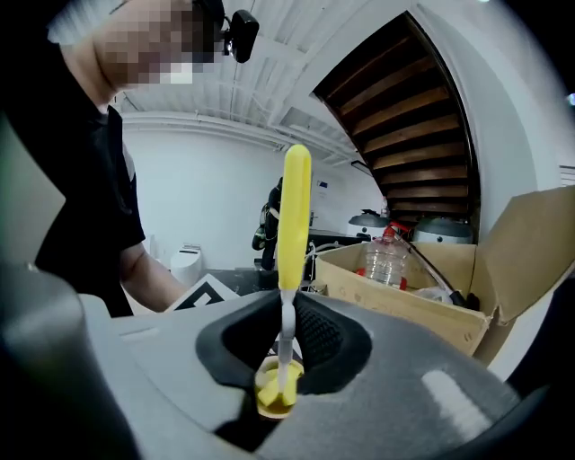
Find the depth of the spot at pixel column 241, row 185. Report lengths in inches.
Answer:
88.2 inches
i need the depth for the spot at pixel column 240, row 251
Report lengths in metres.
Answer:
2.343 metres
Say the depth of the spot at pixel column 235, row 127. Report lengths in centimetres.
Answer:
180.0 centimetres
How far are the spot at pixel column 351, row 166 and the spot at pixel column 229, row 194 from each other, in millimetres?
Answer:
2900 millimetres
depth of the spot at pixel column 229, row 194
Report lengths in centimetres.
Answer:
218.3 centimetres
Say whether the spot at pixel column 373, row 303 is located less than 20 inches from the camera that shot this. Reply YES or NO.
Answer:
YES
